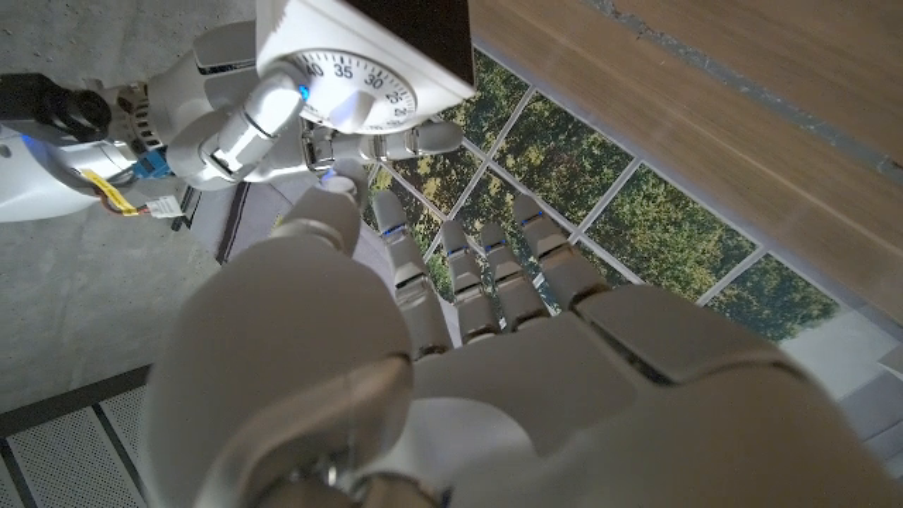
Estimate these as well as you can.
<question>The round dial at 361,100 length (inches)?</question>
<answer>About 1.8 in, I think.</answer>
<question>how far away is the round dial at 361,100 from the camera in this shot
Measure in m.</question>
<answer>It's 0.139 m away.</answer>
